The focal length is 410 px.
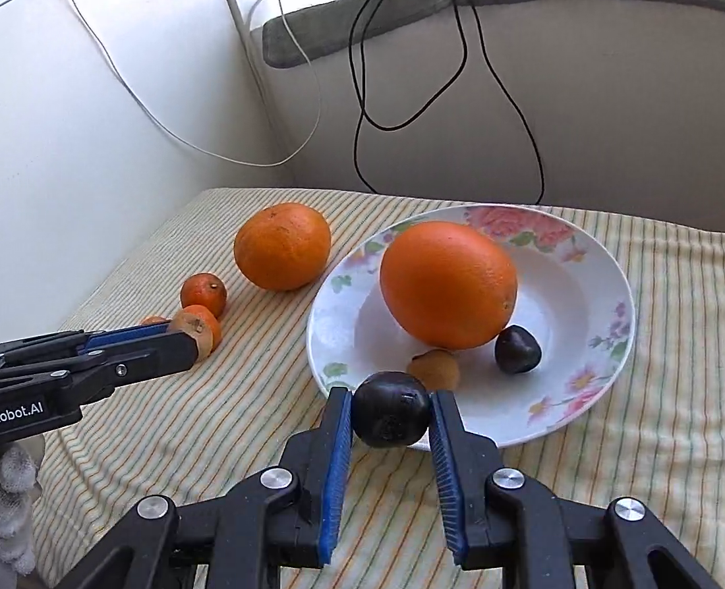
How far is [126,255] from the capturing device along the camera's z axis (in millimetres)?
462

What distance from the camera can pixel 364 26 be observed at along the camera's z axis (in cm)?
41.5

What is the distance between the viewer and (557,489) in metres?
0.147

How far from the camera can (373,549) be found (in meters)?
0.150

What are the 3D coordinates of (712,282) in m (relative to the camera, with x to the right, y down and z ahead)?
(0.225, -0.008, 0.190)

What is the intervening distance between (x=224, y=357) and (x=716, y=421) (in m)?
0.303

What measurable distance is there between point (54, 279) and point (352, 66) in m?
0.444

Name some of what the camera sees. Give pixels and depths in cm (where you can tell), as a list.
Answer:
- dark fruit (390, 408): 10.4 cm
- plate (594, 272): 19.9 cm
- white cord (145, 108)

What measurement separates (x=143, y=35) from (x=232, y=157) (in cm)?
24.1

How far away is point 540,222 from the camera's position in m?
0.237

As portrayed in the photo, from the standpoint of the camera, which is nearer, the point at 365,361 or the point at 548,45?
the point at 365,361

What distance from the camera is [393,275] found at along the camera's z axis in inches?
7.85

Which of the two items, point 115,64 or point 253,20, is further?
point 253,20

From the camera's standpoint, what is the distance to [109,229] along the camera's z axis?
0.437 m

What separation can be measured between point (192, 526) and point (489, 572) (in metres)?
0.123

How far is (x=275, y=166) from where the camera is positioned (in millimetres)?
650

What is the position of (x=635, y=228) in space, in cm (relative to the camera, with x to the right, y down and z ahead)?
(19.9, -5.0, 24.8)

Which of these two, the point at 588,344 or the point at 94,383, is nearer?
the point at 94,383
